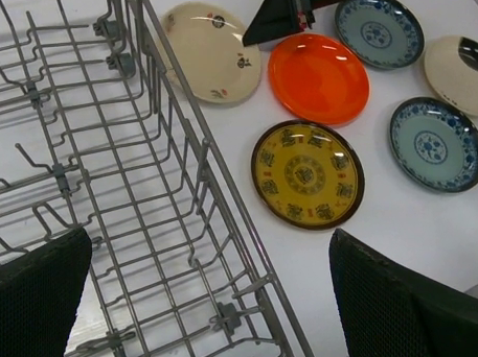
- true width of the orange plate at <318, 75>: 14.9 cm
- the plain cream round plate at <222, 69> camera range: 56.9 cm
